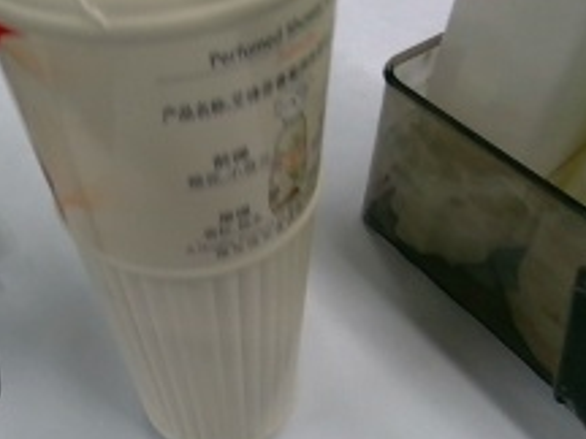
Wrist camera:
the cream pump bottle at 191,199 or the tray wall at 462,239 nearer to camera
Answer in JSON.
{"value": "cream pump bottle"}
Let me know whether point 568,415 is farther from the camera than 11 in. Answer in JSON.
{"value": false}
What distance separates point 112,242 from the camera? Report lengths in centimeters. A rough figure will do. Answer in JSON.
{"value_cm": 11}
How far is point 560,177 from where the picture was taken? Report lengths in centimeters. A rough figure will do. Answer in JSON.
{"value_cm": 20}
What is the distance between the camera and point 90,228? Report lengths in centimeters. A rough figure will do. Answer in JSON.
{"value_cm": 11}
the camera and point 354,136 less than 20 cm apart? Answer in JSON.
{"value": false}
